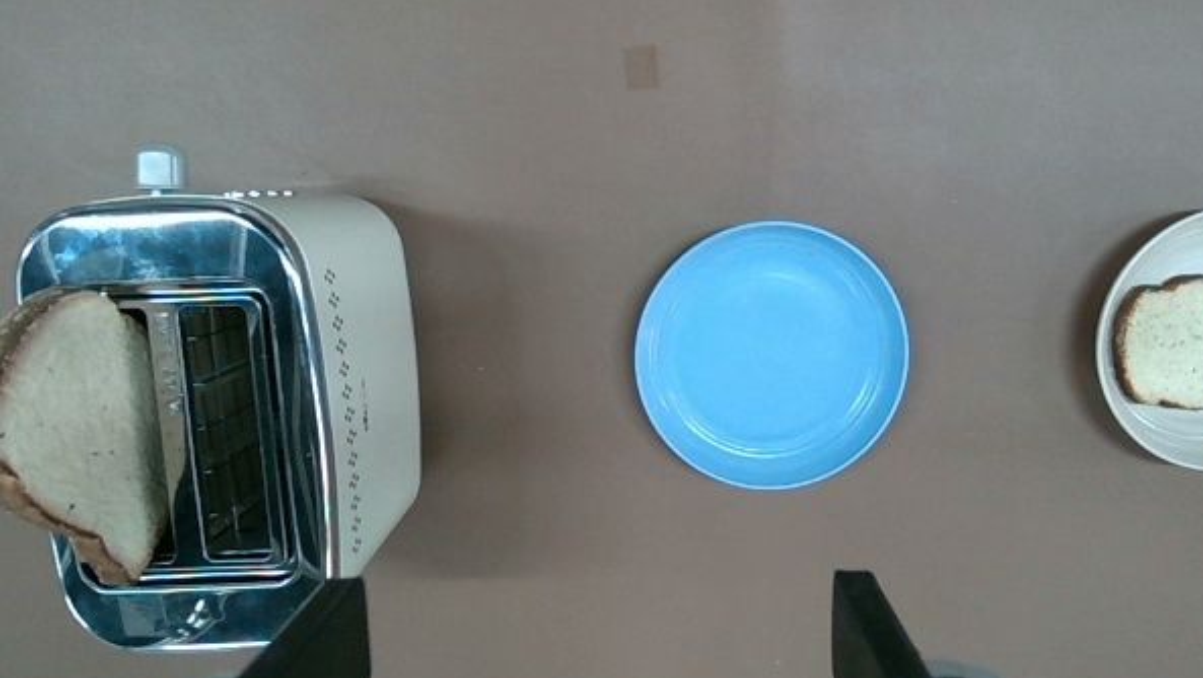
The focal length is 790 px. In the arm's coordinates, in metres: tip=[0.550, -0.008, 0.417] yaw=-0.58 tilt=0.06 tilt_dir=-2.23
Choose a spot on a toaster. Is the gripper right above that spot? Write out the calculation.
Toaster: at (356, 388)
Going straight down, the gripper lands at: (644, 292)
Gap right in the image ≈ -0.165 m
Gap up in the image ≈ -0.031 m
Image right, in the arm's axes = (cos(yaw), sin(yaw)) = (cos(-0.58), sin(-0.58)) = (0.836, -0.548)
Image up, in the arm's axes = (-sin(yaw), cos(yaw)) = (0.548, 0.836)
Move = gap right · image right + gap up · image up = -0.165 · (0.836, -0.548) + (-0.031) · (0.548, 0.836) = (-0.155, 0.065) m
Goal = tip + move = (0.550, -0.008) + (-0.155, 0.065) = (0.395, 0.057) m
Distance to move = √((-0.155)² + 0.065²) = 0.168 m
Lined up (within 0.02 m)? 0.168 ≥ 0.02, so no
